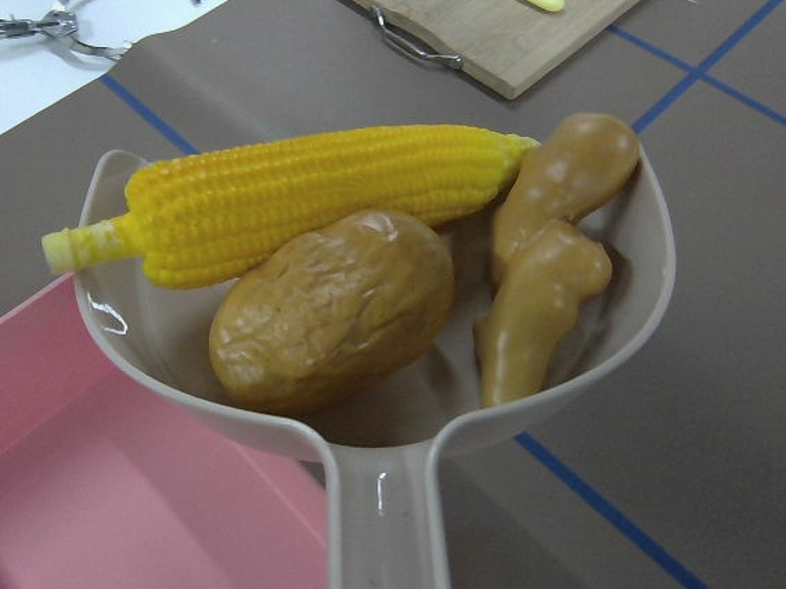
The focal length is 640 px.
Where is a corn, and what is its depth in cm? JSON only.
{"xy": [209, 214], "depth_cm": 19.3}
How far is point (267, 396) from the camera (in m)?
0.188
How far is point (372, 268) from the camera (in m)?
0.185
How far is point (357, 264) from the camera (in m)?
0.186
